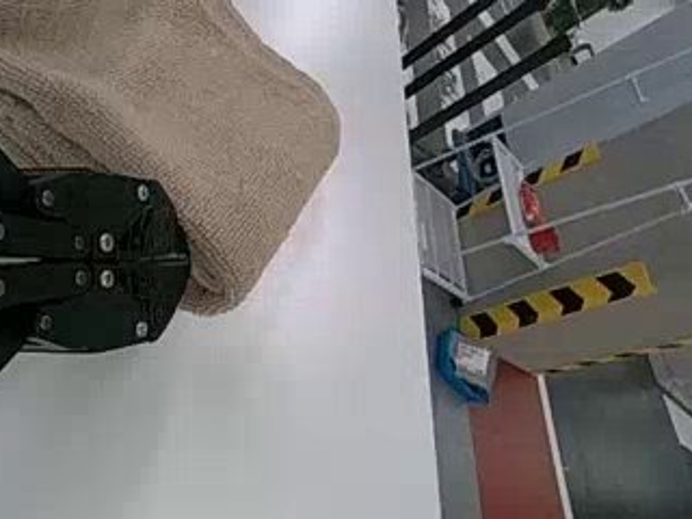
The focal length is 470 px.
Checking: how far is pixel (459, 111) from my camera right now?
About 209.1 centimetres.
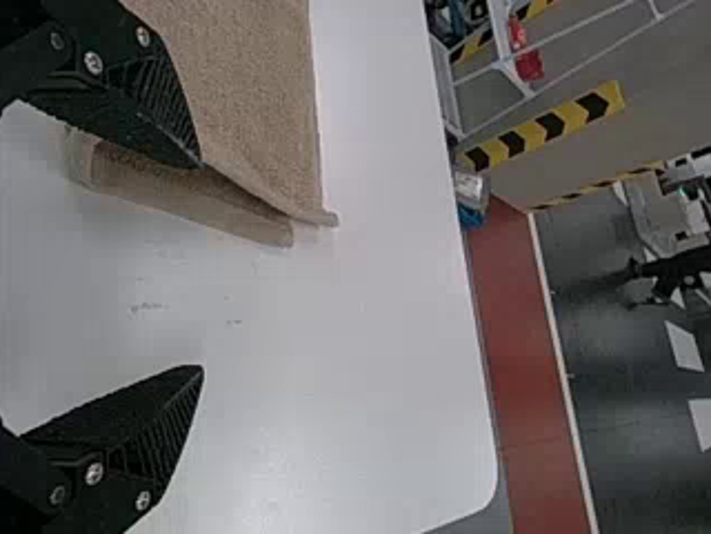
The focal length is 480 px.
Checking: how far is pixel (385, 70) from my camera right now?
About 48.3 centimetres.
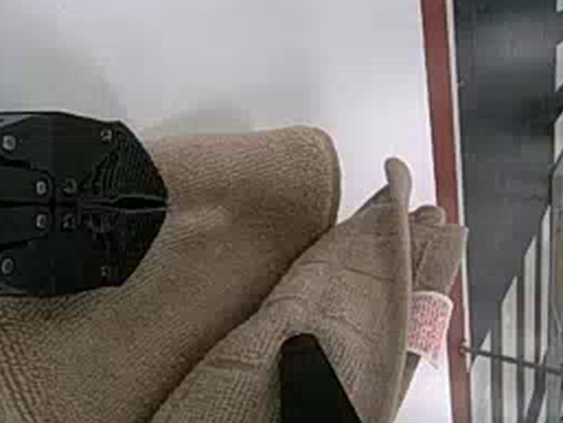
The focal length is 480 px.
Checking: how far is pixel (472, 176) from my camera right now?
About 289.3 centimetres.
